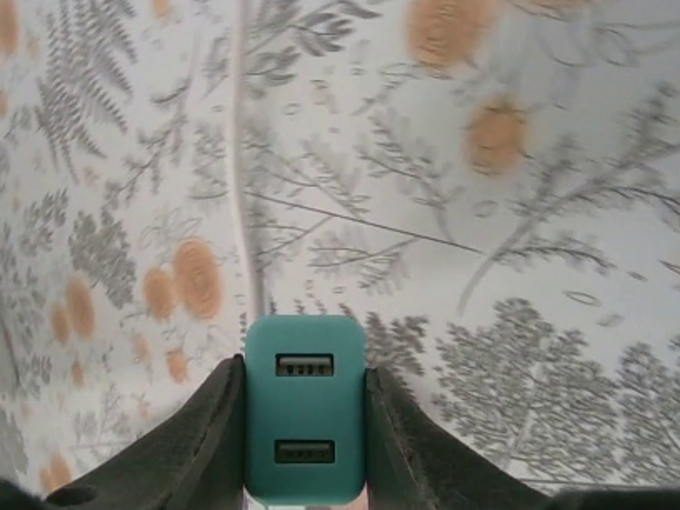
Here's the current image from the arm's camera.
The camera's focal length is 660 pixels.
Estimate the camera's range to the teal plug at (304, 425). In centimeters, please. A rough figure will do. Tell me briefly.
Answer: Around 13 centimetres.
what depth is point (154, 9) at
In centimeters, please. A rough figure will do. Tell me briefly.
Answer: Its depth is about 31 centimetres.
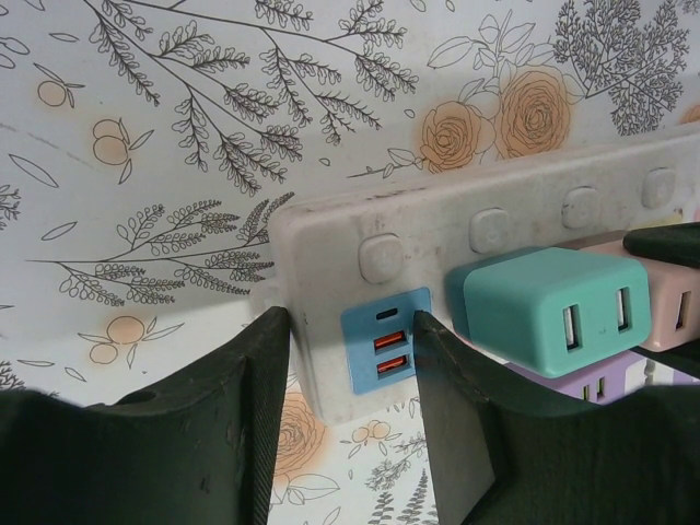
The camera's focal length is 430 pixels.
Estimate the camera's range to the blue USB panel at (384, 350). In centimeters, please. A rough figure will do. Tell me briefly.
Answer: Around 15 centimetres.
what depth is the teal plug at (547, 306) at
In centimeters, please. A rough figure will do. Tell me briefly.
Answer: Its depth is about 11 centimetres.
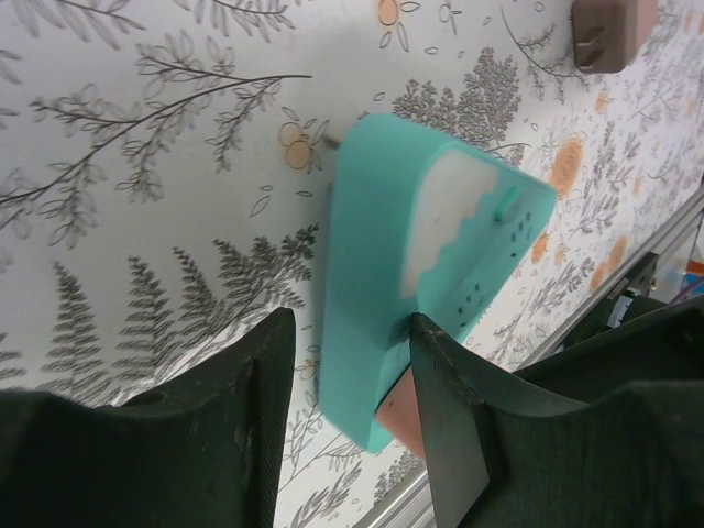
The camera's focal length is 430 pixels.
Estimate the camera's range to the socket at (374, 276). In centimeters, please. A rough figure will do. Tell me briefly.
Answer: Around 14 centimetres.
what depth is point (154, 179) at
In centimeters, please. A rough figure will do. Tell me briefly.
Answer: Its depth is about 12 centimetres.
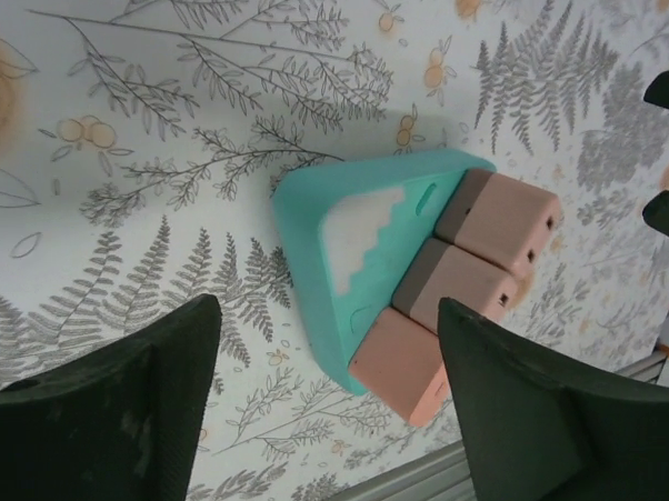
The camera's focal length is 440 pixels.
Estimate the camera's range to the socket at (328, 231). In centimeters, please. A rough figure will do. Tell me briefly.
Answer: Around 17 centimetres.
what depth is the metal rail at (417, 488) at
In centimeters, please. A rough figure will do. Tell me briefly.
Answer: Its depth is about 38 centimetres.
